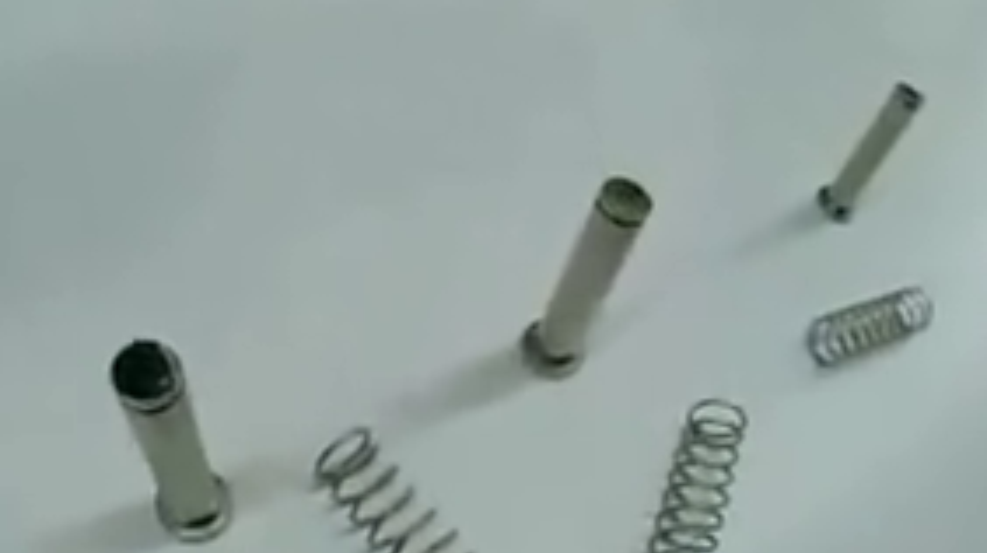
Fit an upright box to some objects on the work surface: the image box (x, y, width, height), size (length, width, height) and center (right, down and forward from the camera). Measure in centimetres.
1. metal cylindrical pin: [108, 340, 123, 202], [1.3, 1.1, 5.9], [-5.7, 3.4, 12.3] cm
2. metal cylindrical pin: [522, 178, 132, 200], [1.3, 0.9, 5.8], [2.0, 0.3, 17.0] cm

